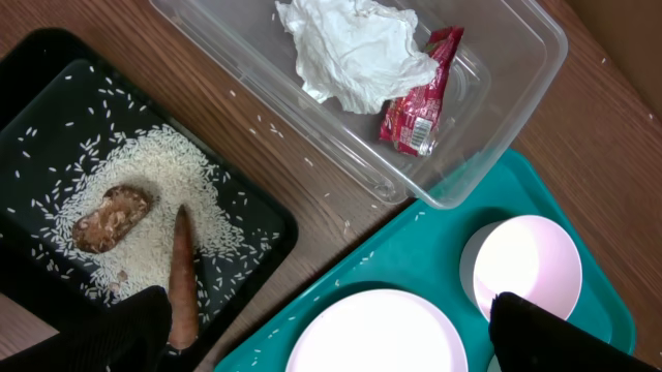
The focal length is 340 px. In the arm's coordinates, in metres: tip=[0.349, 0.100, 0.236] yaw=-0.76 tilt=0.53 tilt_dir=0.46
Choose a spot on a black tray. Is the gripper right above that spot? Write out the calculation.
Black tray: pixel (42, 103)
Going straight down, the gripper lands at: (282, 229)
Gap right in the image ≈ -0.211 m
Gap up in the image ≈ 0.110 m
Image right, in the arm's axes = (cos(yaw), sin(yaw)) = (cos(-0.76), sin(-0.76)) = (0.725, -0.689)
Image up, in the arm's axes = (-sin(yaw), cos(yaw)) = (0.689, 0.725)
Move = gap right × image right + gap up × image up = -0.211 × (0.725, -0.689) + 0.110 × (0.689, 0.725) = (-0.077, 0.225) m
Goal = tip + move = (0.349, 0.100) + (-0.077, 0.225) = (0.272, 0.325) m
Distance to move = √((-0.077)² + 0.225²) = 0.238 m
Lined up (within 0.02 m)? 0.238 ≥ 0.02, so no
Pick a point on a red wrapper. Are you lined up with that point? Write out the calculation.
Red wrapper: pixel (420, 98)
Going straight down, the gripper lands at: (282, 229)
Gap right in the image ≈ 0.130 m
Gap up in the image ≈ 0.130 m
Image right, in the arm's axes = (cos(yaw), sin(yaw)) = (cos(-0.76), sin(-0.76)) = (0.725, -0.689)
Image up, in the arm's axes = (-sin(yaw), cos(yaw)) = (0.689, 0.725)
Move = gap right × image right + gap up × image up = 0.130 × (0.725, -0.689) + 0.130 × (0.689, 0.725) = (0.184, 0.005) m
Goal = tip + move = (0.349, 0.100) + (0.184, 0.005) = (0.533, 0.105) m
Distance to move = √(0.184² + 0.005²) = 0.184 m
Lined up (within 0.02 m)? 0.184 ≥ 0.02, so no
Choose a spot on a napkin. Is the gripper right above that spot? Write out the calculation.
Napkin: pixel (352, 52)
Going straight down, the gripper lands at: (282, 229)
Gap right in the image ≈ 0.056 m
Gap up in the image ≈ 0.162 m
Image right, in the arm's axes = (cos(yaw), sin(yaw)) = (cos(-0.76), sin(-0.76)) = (0.725, -0.689)
Image up, in the arm's axes = (-sin(yaw), cos(yaw)) = (0.689, 0.725)
Move = gap right × image right + gap up × image up = 0.056 × (0.725, -0.689) + 0.162 × (0.689, 0.725) = (0.152, 0.079) m
Goal = tip + move = (0.349, 0.100) + (0.152, 0.079) = (0.501, 0.179) m
Distance to move = √(0.152² + 0.079²) = 0.171 m
Lined up (within 0.02 m)? 0.171 ≥ 0.02, so no
